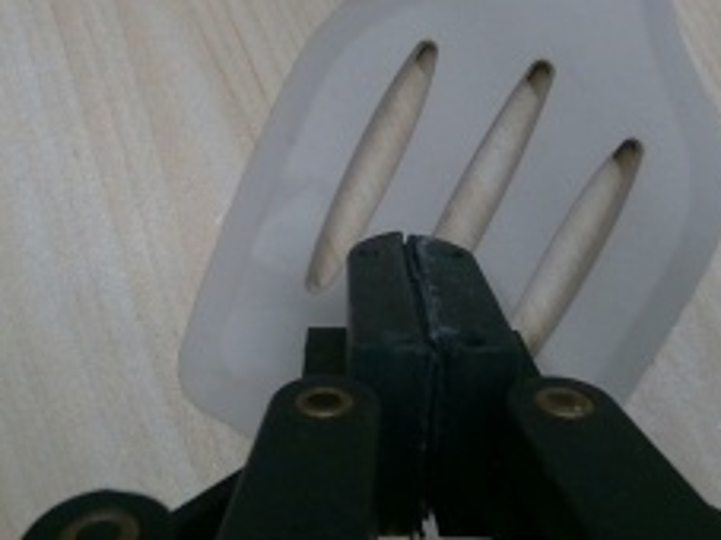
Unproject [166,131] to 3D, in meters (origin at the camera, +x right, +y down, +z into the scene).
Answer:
(-0.035, -0.025, 0.124)

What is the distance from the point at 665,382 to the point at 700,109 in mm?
49

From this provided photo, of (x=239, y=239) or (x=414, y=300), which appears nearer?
(x=414, y=300)

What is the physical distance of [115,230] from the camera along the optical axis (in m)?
0.121

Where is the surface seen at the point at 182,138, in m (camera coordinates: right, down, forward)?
(-0.032, -0.024, 0.124)

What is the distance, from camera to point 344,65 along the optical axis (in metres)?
0.125

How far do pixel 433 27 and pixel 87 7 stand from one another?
0.066 m

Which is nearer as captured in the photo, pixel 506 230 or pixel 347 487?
pixel 347 487

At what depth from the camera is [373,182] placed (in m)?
0.122

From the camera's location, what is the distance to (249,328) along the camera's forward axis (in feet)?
0.387

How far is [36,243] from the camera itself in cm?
12.1

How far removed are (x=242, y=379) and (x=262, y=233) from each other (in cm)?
2.5

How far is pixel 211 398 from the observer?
4.57 inches

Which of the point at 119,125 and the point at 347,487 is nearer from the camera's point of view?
the point at 347,487

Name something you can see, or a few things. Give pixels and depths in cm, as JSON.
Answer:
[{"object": "slotted spatula blade", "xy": [484, 138], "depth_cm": 12.2}]

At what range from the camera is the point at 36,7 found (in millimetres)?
129

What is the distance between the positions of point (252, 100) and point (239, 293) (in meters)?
0.036

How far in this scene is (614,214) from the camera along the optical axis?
0.120 m
